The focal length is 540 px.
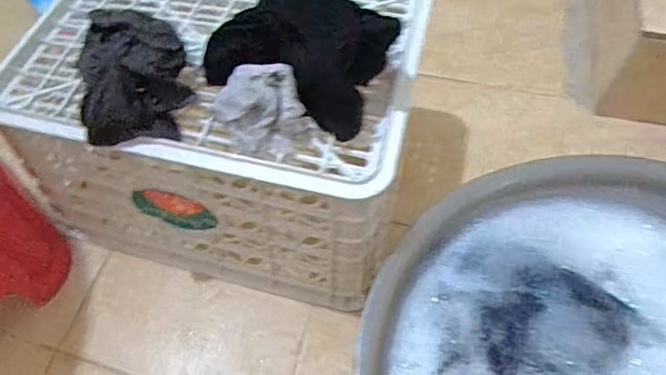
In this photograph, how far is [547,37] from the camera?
1035 mm

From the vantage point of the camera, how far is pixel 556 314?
0.584 m

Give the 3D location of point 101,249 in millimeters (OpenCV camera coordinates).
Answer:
(-333, 89, 750)

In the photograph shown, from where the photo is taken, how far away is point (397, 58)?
2.003 feet

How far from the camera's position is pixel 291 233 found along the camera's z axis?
0.624 meters

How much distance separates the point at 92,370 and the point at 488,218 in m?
0.522

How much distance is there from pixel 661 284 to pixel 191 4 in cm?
63.0

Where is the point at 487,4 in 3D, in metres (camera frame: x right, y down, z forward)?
(0.302, -0.362, 1.104)

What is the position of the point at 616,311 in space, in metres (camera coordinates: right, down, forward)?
(0.282, 0.123, 0.601)

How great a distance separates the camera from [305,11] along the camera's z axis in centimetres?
58.8

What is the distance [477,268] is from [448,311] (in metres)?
0.064

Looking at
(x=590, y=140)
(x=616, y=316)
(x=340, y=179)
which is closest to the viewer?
(x=340, y=179)

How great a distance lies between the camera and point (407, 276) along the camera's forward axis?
1.931ft

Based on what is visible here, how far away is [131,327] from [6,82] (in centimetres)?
35.1

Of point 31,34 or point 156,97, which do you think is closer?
point 156,97

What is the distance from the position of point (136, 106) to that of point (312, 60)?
0.654 feet

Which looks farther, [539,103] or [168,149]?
[539,103]

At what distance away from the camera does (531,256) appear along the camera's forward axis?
1.991 feet

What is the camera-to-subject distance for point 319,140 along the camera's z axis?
553 mm

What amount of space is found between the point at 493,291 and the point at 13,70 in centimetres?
59.4

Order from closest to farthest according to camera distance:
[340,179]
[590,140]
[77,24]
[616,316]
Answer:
[340,179] < [616,316] < [77,24] < [590,140]

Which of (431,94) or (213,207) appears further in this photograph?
(431,94)

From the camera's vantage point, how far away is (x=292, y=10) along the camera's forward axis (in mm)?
584
